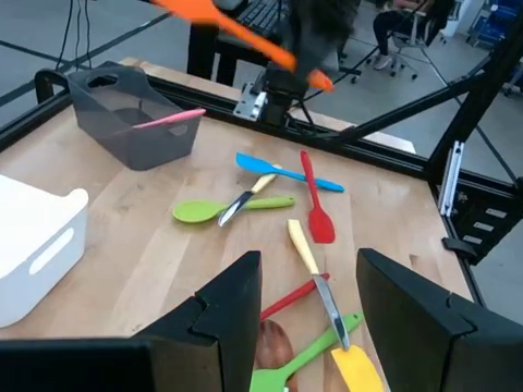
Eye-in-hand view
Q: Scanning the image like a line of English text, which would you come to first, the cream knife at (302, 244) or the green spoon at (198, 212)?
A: The green spoon
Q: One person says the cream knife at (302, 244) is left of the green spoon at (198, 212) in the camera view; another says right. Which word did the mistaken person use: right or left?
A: Left
